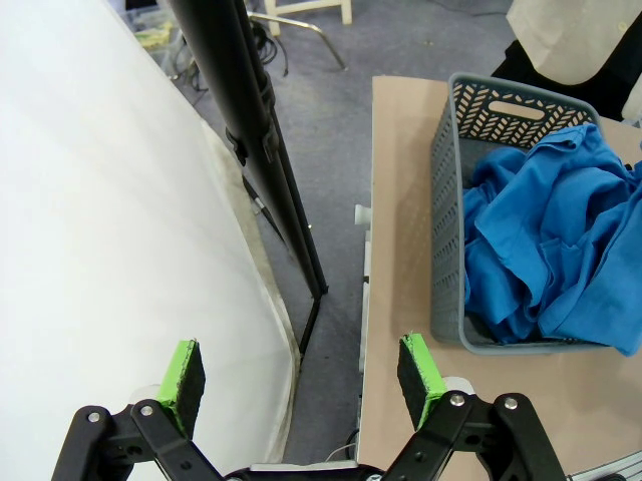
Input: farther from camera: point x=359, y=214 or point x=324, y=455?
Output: point x=324, y=455
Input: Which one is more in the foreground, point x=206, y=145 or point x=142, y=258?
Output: point x=142, y=258
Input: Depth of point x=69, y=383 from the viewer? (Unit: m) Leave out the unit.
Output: 0.271
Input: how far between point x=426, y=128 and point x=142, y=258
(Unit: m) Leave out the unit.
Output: 0.463
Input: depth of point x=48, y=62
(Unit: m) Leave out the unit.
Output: 0.411
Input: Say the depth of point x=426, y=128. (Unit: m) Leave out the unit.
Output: 0.487
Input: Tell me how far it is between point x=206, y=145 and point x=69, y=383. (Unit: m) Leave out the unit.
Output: 1.238
